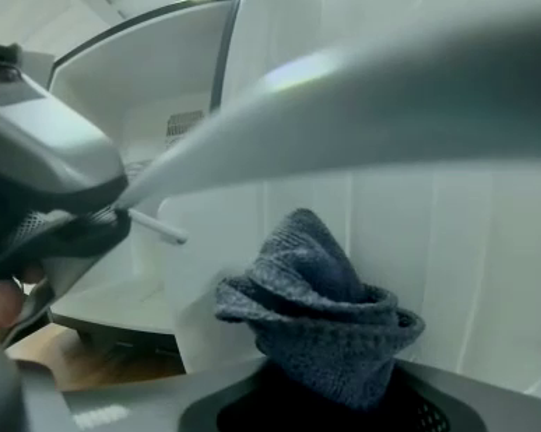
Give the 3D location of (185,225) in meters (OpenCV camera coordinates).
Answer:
(-0.047, 0.005, 0.121)

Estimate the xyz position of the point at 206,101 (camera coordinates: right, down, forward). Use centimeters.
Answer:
(-14.5, -24.4, 45.4)

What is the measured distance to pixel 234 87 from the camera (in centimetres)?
14.1

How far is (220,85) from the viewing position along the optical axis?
16.7cm

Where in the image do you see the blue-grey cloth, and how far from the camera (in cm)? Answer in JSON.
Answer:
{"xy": [315, 306], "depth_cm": 6.1}

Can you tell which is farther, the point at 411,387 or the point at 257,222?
the point at 257,222

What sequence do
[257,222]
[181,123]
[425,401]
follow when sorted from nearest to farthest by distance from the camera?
1. [425,401]
2. [257,222]
3. [181,123]

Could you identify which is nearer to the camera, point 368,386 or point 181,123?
point 368,386

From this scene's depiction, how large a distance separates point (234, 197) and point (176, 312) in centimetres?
7.5

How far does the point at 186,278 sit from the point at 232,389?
0.237 ft

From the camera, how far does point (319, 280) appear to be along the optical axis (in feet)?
0.232

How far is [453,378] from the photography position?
0.043 m

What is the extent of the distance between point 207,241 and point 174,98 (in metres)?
0.476

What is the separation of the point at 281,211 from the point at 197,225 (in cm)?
4.9

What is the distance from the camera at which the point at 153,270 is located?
48.0cm

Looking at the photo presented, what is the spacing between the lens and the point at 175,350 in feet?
0.800

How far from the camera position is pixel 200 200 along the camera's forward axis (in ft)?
0.409

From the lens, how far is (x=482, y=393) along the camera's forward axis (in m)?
0.029
